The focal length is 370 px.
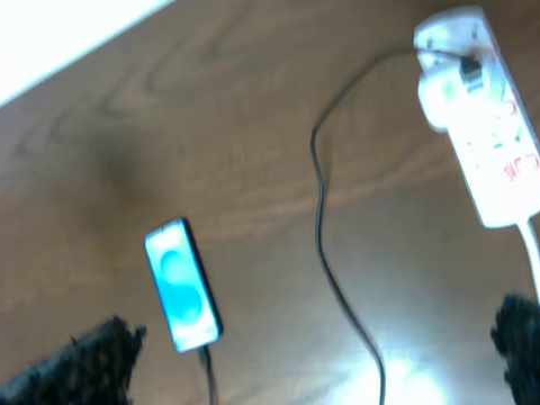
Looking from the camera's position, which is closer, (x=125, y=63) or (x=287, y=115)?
(x=287, y=115)

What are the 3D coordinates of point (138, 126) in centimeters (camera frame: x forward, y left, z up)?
(54.0, 18.7, 10.9)

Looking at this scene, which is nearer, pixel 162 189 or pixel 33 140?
pixel 162 189

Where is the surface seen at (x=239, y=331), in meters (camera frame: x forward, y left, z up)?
(0.457, 0.037, -0.159)

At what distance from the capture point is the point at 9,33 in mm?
527

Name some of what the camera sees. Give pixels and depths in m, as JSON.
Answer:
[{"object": "socket", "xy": [492, 134], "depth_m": 0.319}]

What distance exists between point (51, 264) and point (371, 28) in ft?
1.920

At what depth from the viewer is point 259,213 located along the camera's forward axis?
451 mm

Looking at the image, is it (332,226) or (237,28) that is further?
(237,28)

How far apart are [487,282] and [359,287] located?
128mm

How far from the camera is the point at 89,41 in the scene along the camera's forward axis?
571 millimetres

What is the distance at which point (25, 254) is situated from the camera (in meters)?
0.635

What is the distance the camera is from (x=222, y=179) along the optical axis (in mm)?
476

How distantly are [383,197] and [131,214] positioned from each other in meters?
0.356

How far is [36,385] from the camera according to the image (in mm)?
65

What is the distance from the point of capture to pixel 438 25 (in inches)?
13.47

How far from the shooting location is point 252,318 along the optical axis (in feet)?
1.474

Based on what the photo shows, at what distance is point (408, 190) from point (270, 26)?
0.266 m
